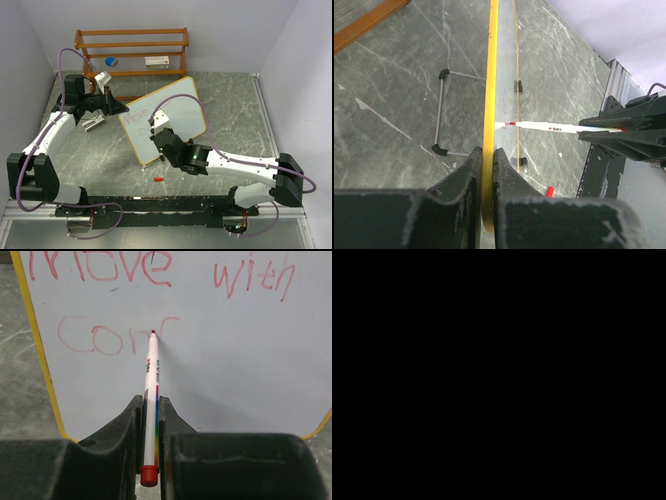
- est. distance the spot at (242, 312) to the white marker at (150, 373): 10.9 cm
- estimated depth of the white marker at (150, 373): 15.6 cm
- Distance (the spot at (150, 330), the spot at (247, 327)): 9.3 cm
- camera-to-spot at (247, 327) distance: 21.5 cm
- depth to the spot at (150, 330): 20.9 cm
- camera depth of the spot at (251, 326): 21.4 cm
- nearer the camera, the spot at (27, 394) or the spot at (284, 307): the spot at (284, 307)
